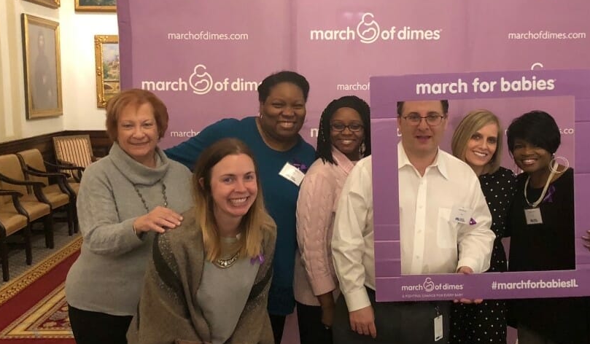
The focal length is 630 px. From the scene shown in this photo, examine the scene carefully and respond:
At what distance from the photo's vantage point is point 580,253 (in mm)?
2174

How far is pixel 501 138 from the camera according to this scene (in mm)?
2412

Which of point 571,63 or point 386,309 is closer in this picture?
point 386,309

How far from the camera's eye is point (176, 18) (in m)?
3.05

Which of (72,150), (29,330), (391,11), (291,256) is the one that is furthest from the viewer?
(72,150)

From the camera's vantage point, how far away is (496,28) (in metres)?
3.00

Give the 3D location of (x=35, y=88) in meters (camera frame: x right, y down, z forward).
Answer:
(-3.57, -1.15, 9.06)

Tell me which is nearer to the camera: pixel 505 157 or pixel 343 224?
pixel 343 224

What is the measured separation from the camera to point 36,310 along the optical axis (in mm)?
5469

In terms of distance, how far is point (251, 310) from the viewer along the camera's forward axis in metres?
2.20

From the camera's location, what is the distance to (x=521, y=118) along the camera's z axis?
2.25 m

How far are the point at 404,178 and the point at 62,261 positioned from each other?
228 inches

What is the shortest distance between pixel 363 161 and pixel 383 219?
8.8 inches

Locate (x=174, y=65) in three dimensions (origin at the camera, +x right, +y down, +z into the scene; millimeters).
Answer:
(-569, -503, 3078)

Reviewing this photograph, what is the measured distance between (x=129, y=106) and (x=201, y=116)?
810 millimetres

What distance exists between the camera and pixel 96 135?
33.9 ft

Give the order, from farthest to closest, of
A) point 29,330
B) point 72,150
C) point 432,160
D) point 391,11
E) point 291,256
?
1. point 72,150
2. point 29,330
3. point 391,11
4. point 291,256
5. point 432,160

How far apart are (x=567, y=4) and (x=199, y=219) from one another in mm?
2055

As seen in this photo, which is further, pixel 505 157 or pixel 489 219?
pixel 505 157

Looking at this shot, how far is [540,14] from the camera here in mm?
2969

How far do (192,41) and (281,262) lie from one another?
1189mm

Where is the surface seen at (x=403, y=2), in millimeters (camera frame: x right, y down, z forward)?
(523, -812, 3028)

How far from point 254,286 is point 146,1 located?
5.16 feet
